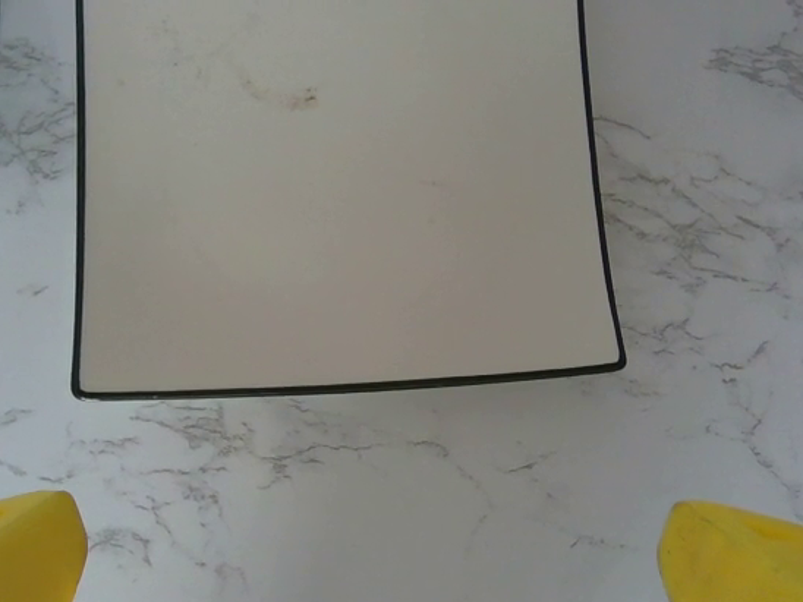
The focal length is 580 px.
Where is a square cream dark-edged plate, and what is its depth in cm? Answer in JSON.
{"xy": [340, 205], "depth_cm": 25.2}
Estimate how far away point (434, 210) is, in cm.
25.5
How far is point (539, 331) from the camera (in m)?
0.25
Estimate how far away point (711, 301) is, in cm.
26.2
